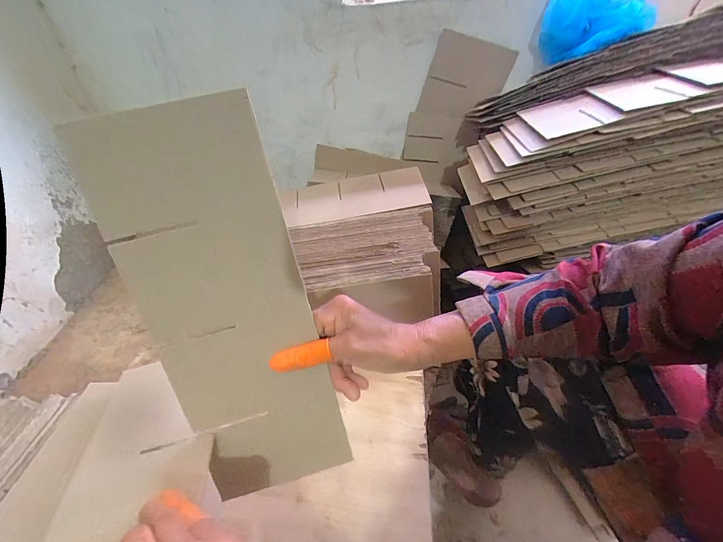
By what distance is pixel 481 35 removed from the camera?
65.4 cm

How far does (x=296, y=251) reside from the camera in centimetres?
56.0

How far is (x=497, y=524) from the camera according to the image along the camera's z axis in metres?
0.618

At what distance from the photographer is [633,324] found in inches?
10.32

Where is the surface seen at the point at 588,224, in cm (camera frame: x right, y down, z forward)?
(42.5, -8.6, 60.4)

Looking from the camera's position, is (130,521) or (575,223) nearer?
(130,521)

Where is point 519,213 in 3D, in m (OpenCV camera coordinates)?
(0.297, -0.107, 0.608)

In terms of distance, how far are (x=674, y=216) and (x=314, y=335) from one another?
2.260ft

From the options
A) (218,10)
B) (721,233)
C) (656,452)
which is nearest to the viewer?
(721,233)

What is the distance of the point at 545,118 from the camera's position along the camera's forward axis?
1.883 feet

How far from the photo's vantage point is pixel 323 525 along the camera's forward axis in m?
0.377

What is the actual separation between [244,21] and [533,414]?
0.858m

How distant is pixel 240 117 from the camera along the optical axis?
0.240 metres

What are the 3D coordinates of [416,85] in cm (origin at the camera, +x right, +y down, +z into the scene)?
(12.5, -42.3, 73.6)

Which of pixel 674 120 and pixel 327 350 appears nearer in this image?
pixel 327 350

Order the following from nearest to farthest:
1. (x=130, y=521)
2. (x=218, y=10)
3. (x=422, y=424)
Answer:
(x=130, y=521)
(x=422, y=424)
(x=218, y=10)

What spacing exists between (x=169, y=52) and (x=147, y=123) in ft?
1.969

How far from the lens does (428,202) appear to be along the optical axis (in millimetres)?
626

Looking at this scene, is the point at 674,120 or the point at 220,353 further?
the point at 674,120

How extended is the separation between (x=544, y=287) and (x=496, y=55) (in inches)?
23.69

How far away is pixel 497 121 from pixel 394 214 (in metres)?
0.275

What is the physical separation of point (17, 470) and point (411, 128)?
84.1cm

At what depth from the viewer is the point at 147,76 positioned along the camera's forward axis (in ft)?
2.273
